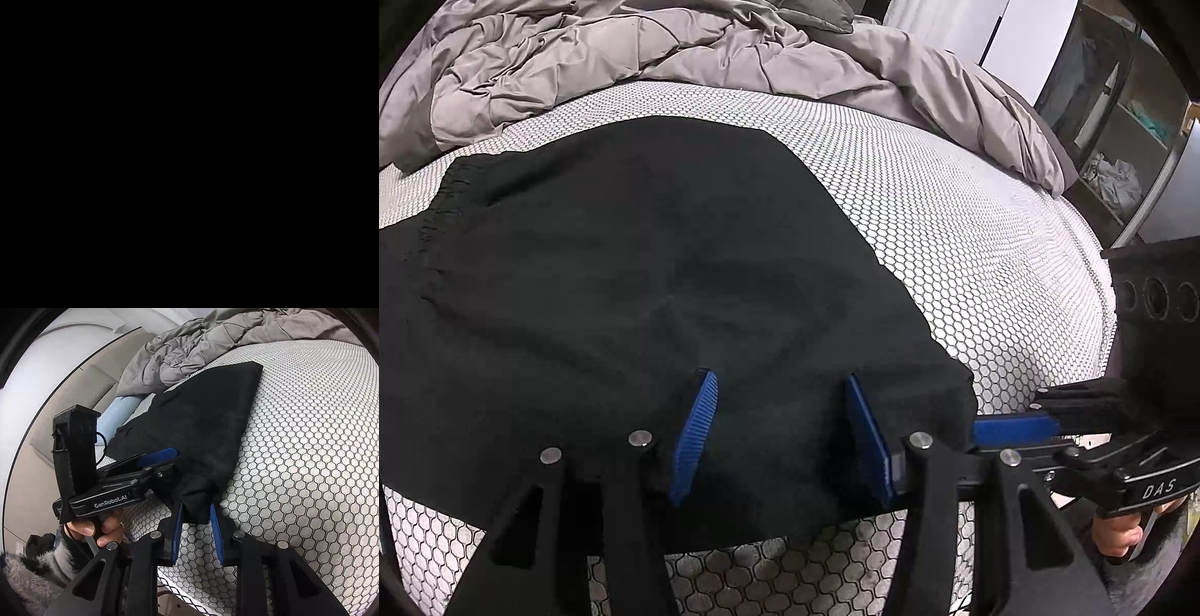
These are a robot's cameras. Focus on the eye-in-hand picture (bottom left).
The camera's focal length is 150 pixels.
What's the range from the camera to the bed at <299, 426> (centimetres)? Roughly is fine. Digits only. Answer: 12
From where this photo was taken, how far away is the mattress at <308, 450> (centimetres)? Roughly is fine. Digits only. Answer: 11
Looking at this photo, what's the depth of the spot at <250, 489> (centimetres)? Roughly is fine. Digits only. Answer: 13
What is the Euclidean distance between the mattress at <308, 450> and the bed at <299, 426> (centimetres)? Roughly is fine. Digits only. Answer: 3
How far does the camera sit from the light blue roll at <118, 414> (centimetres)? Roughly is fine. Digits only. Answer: 72
